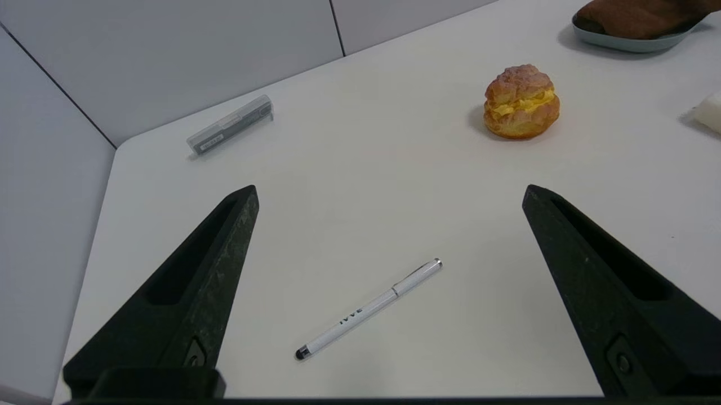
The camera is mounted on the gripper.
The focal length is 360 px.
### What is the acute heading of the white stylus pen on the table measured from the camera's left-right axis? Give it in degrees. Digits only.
30

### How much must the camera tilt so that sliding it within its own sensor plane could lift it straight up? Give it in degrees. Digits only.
46

